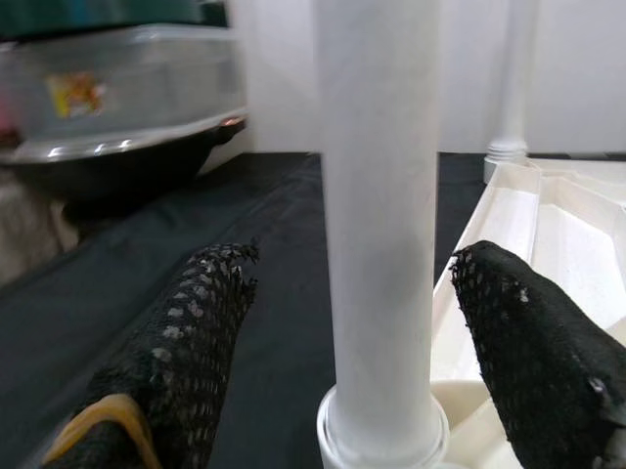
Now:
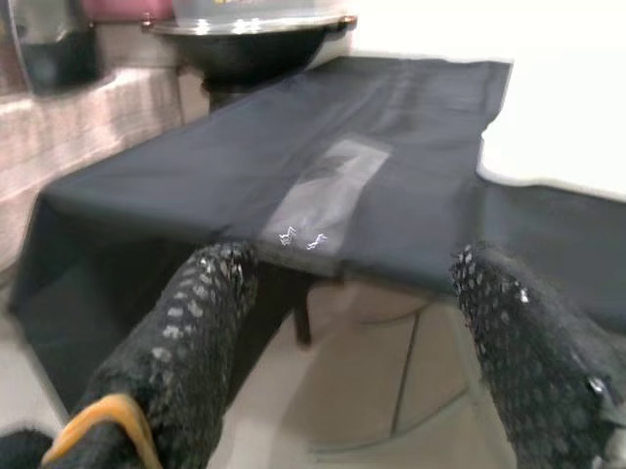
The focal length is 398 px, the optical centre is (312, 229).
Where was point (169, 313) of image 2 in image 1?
on the gripper
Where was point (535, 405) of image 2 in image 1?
on the gripper
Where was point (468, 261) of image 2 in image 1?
on the gripper
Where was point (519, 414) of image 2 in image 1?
on the gripper
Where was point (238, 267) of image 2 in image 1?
on the gripper
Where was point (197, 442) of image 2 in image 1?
on the gripper
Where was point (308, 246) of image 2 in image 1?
out of view
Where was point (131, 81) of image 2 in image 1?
out of view
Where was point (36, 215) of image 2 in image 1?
out of view
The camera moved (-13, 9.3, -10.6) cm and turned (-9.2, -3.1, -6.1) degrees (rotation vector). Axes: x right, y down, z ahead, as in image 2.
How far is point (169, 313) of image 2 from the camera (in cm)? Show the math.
Same point in image 1: it moves with the camera, so can't triangulate
Depth by eye ≈ 6.7 cm
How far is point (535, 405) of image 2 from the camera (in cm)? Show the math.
Same point in image 1: it moves with the camera, so can't triangulate
Depth by eye ≈ 6.6 cm
